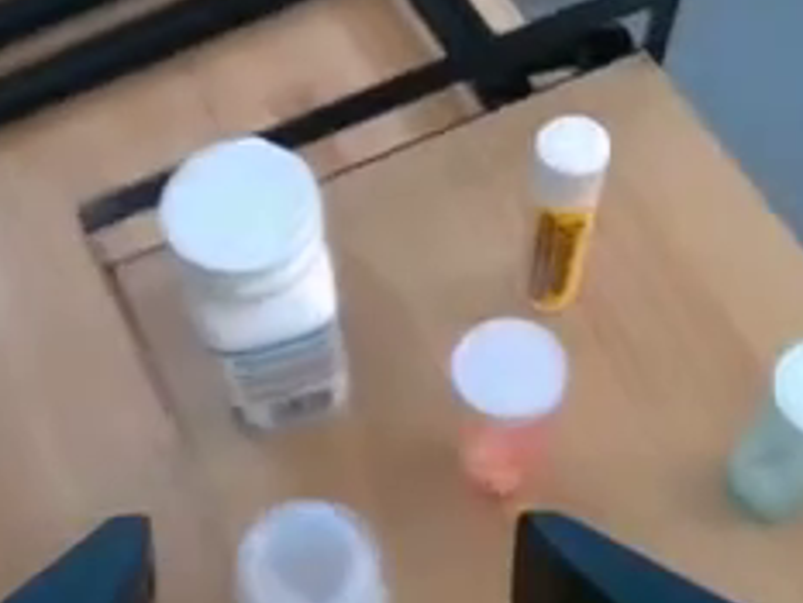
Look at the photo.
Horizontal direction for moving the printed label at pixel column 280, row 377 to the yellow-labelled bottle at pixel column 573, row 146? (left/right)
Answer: right
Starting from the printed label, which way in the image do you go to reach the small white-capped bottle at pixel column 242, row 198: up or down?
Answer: up
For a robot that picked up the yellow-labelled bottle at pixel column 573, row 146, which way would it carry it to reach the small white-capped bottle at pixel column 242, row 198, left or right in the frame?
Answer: left
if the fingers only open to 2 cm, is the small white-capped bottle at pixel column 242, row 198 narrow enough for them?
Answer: no
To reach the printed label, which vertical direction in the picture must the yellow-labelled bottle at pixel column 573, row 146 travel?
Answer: down
